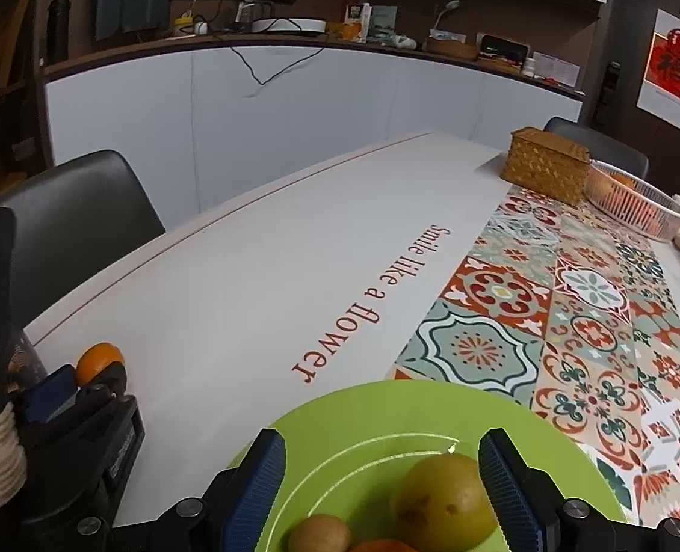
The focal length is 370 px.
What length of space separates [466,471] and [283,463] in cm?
7.4

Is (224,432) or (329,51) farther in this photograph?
(329,51)

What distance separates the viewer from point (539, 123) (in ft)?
4.642

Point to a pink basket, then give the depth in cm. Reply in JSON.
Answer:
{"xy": [633, 204], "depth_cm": 52.8}

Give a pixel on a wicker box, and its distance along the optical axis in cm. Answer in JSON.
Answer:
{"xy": [549, 165], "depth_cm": 58.1}

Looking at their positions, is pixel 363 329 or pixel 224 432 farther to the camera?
pixel 363 329

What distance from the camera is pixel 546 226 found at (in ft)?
1.585

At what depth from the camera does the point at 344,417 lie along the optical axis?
0.187m

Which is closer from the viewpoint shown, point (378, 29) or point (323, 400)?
point (323, 400)

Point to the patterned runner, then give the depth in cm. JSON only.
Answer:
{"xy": [558, 306], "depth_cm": 31.6}

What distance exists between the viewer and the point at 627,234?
20.70 inches

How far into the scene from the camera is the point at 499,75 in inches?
56.03

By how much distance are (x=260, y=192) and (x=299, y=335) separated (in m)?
0.287

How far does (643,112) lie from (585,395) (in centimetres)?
211.4

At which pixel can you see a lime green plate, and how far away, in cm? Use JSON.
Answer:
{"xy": [377, 438], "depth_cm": 18.2}

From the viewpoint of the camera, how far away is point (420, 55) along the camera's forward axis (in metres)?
1.565

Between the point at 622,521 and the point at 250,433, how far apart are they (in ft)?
0.720

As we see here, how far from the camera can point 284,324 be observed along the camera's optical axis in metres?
0.276

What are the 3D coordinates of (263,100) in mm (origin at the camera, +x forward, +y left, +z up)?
(1053, 247, 551)

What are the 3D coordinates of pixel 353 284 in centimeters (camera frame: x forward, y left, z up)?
(32.2, -1.2, -0.8)

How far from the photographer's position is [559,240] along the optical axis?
0.445 meters
